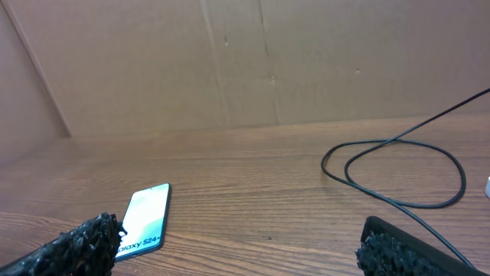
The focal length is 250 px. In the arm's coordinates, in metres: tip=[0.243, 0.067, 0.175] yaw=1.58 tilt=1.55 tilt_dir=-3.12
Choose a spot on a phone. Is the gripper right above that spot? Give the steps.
Phone: pixel (147, 211)
Spot straight below the gripper: below the picture
Offset right in the picture ≈ -0.204 m
Offset up in the picture ≈ 0.248 m
Picture right, in the arm's axes = (cos(yaw), sin(yaw)) = (cos(1.58), sin(1.58)) = (-0.009, 1.000)
Picture up, in the arm's axes = (-sin(yaw), cos(yaw)) = (-1.000, -0.009)
Move = offset right × picture right + offset up × picture up = -0.204 × (-0.009, 1.000) + 0.248 × (-1.000, -0.009) = (-0.246, -0.206) m
New position = tip + move = (0.243, 0.067) + (-0.246, -0.206) = (-0.003, -0.139) m
Length of the move = √((-0.246)² + (-0.206)²) = 0.321 m
Lined up (within 0.02 m)? 0.321 ≥ 0.02, so no
